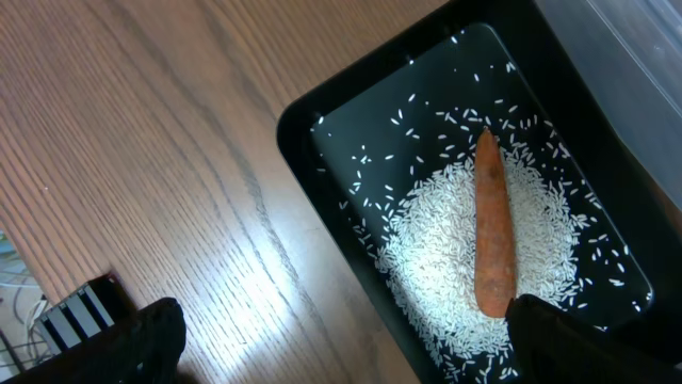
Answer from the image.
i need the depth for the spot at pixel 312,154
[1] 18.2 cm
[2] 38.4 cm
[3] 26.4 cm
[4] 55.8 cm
[3]
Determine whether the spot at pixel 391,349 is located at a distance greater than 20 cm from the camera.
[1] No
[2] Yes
[2]
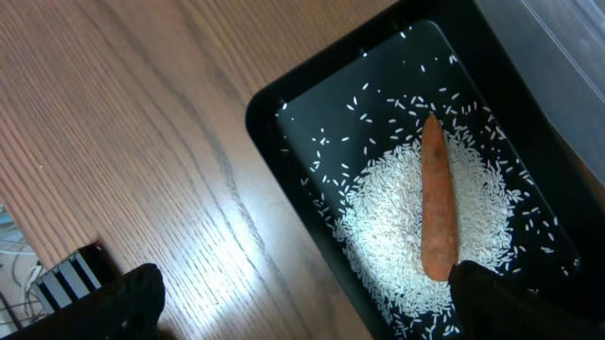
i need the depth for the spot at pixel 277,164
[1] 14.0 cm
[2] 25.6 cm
[2]
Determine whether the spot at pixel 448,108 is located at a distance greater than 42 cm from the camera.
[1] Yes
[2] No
[2]
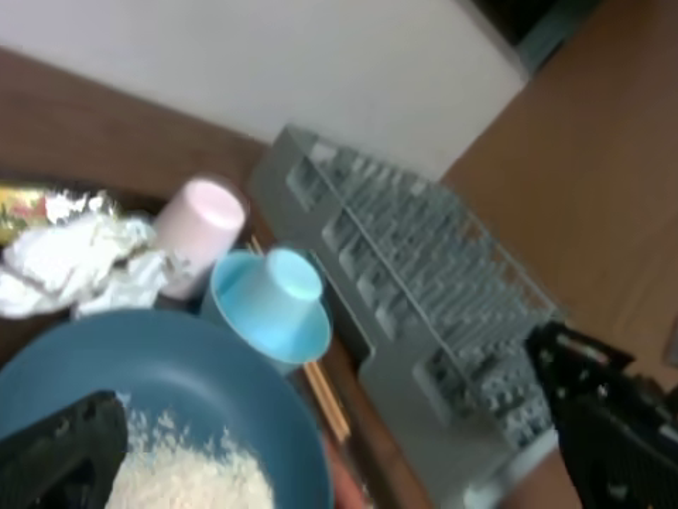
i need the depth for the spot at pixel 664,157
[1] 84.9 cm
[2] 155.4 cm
[1]
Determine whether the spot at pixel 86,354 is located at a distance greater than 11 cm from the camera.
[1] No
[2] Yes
[2]
